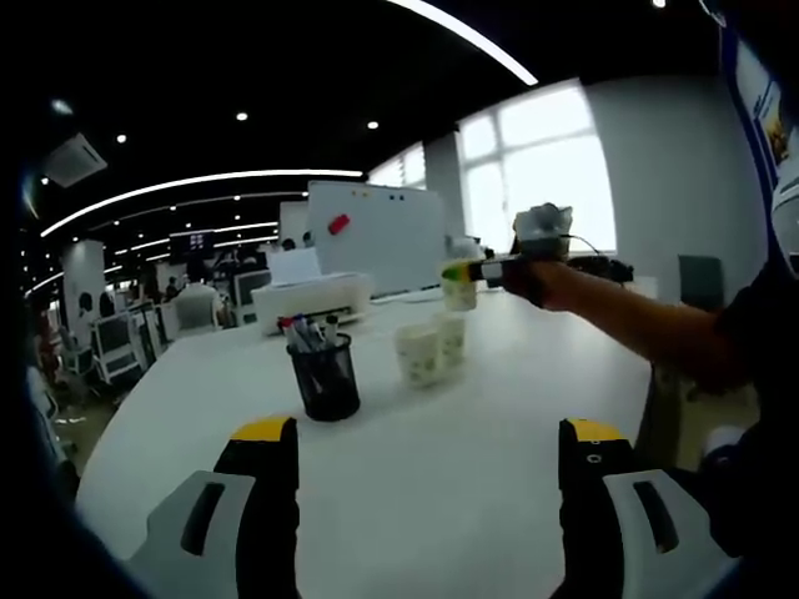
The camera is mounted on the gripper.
If the length of the white paper cup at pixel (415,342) is found by multiplying the length of the whiteboard at pixel (392,237) by some factor, would a factor smaller than 1 be wrong?
Options: yes | no

no

When carrying the whiteboard at pixel (392,237) past obstacles, does the arm need less clearance than with the white paper cup?
Options: yes | no

no

